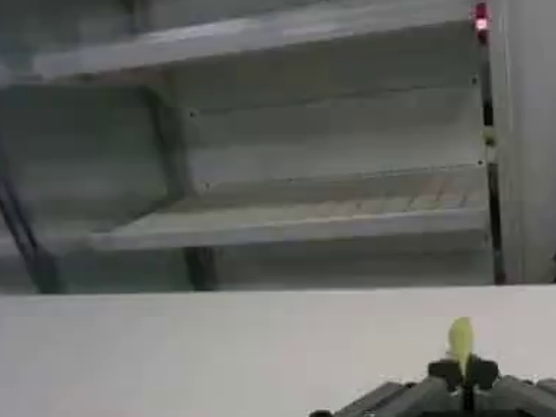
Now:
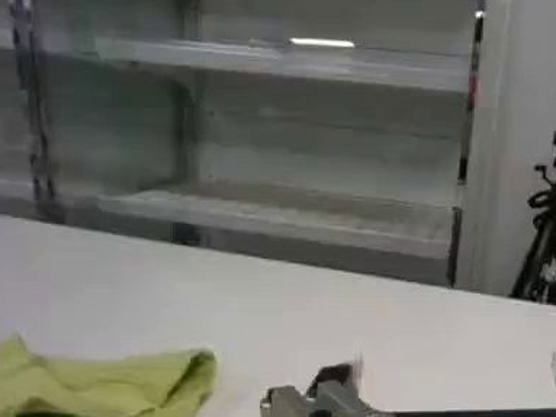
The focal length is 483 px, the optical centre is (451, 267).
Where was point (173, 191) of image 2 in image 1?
[171, 211]
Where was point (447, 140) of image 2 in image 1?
[458, 85]
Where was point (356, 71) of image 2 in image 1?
[340, 24]
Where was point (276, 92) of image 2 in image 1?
[254, 74]
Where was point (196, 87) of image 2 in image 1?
[167, 87]
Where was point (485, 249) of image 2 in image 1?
[524, 201]
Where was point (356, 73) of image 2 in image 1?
[340, 26]
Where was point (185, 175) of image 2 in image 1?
[180, 190]
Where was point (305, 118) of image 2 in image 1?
[293, 96]
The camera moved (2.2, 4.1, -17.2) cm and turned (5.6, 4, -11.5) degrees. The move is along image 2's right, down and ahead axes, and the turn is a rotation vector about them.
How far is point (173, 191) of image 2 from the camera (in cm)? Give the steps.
In image 1: (171, 211)
Lens distortion: small
Without the rotation = (171, 211) rotated by (-5.6, -4, 11.5) degrees = (141, 197)
Disparity in x = 141 - 173 = -32 px
Pixels from centre = 141 - 451 = -310 px
Depth = (focal length * move right - pixels from centre * move ahead) / disparity = (483 * 2.2 - (-310) * (-17.2)) / (-32) = (1062.6 - 5332) / (-32) = -4269.4 / (-32) = 133.4 cm
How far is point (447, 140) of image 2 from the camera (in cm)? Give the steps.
In image 1: (458, 85)
Lens distortion: small
Without the rotation = (458, 85) rotated by (-5.6, -4, 11.5) degrees = (455, 139)
Disparity in x = 455 - 447 = 8 px, too small to triangulate
Estimated depth ~ 138.2 cm
